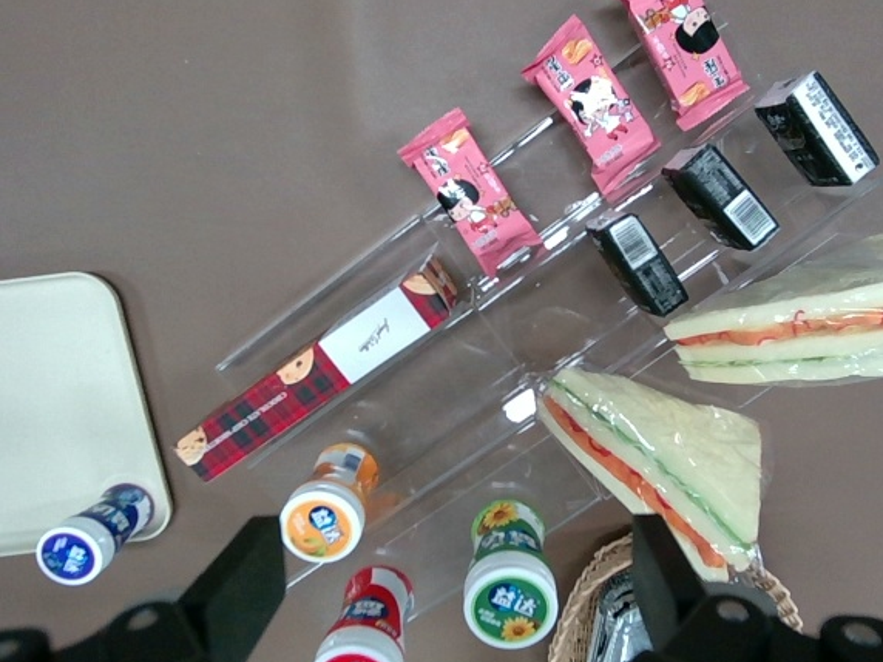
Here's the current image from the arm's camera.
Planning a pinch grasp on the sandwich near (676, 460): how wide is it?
12.4 cm
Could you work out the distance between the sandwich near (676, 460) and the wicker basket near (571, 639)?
30.6 cm
